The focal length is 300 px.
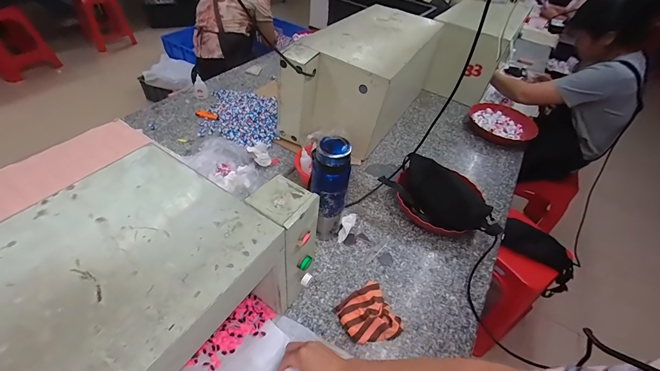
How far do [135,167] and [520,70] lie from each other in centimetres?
185.8

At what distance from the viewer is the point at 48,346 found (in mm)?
292

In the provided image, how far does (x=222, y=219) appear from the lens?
0.415m

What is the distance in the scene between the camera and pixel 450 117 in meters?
1.237

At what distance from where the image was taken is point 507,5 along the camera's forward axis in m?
1.387

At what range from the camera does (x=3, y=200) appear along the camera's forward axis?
73.7 centimetres

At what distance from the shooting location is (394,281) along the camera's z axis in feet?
2.275

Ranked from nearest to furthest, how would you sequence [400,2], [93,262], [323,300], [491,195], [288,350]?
[93,262], [288,350], [323,300], [491,195], [400,2]

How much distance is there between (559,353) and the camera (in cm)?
143.8

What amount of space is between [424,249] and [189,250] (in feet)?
1.888

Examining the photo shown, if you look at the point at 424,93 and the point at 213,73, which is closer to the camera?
the point at 424,93

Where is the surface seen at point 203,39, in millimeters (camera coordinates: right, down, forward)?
(-642, -741, 1509)

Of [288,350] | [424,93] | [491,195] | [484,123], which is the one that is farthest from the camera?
[424,93]

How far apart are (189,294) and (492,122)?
3.989 feet

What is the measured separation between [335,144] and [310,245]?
0.202m

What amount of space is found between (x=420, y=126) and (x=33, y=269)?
1.112 metres

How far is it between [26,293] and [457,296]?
0.729m

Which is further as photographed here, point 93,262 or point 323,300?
point 323,300

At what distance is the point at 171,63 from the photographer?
241.5 cm

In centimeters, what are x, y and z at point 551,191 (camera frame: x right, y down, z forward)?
(108.8, 3.0, 146.5)

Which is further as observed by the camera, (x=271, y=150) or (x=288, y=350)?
(x=271, y=150)

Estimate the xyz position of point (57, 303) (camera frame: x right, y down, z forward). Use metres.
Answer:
(-0.292, 0.127, 0.319)

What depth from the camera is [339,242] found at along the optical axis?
752 millimetres
